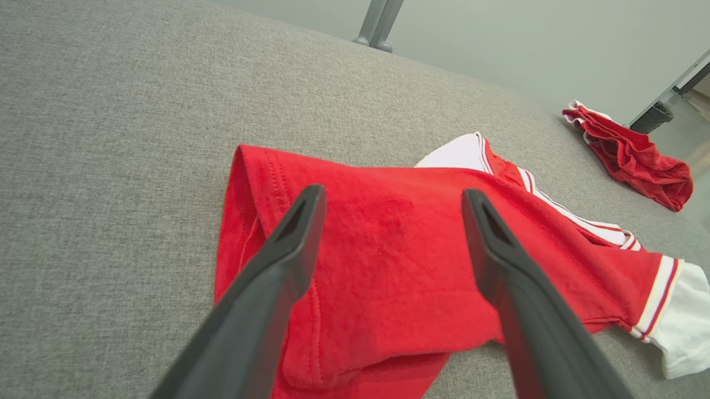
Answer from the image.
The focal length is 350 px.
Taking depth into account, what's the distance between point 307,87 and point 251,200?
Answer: 14.3 centimetres
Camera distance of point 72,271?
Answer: 15.8 centimetres
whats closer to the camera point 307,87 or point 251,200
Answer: point 251,200
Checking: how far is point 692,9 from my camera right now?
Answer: 73.1 centimetres
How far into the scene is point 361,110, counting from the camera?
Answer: 29.8 centimetres
